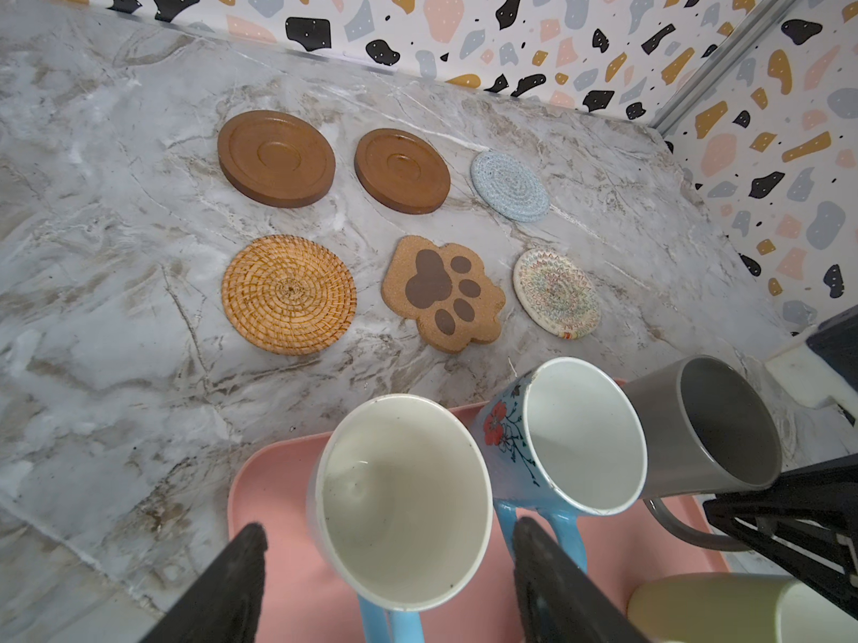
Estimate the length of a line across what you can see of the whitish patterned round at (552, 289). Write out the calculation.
Actual size ≈ 10.6 cm
Edge pixels: (519, 257), (593, 330)
Size in the image = sqrt((593 - 519)^2 + (330 - 257)^2) = 104 px
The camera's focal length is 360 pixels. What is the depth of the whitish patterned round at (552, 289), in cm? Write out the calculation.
Distance = focal length * actual size / size in the image = 360 * 10.6 / 104 = 36.7 cm
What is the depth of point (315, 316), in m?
0.292
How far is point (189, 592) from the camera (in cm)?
7.1
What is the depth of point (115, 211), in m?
0.282
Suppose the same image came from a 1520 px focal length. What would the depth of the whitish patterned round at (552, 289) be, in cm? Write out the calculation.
Distance = focal length * actual size / size in the image = 1520 * 10.6 / 104 = 154.9 cm
